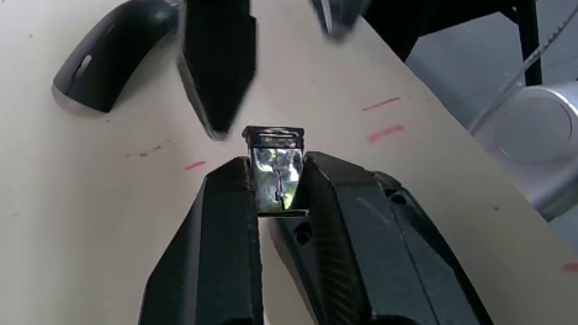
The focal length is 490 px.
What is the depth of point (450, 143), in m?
0.244
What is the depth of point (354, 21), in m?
0.103
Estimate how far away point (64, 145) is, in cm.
29.2
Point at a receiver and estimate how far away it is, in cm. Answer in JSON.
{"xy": [272, 156], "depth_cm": 10.3}
